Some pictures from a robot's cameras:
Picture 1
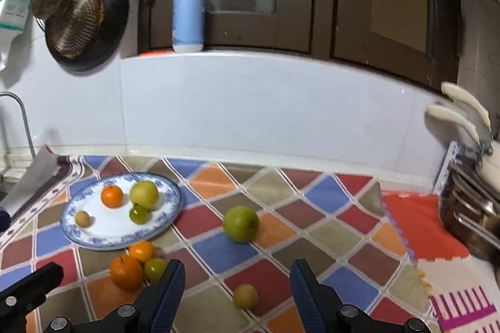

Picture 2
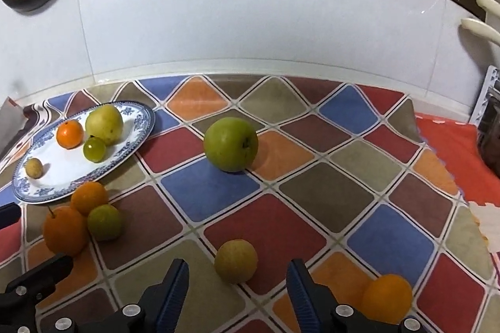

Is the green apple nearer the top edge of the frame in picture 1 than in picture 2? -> No
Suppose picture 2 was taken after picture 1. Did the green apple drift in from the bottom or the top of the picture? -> The bottom
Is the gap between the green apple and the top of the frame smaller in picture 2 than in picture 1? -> Yes
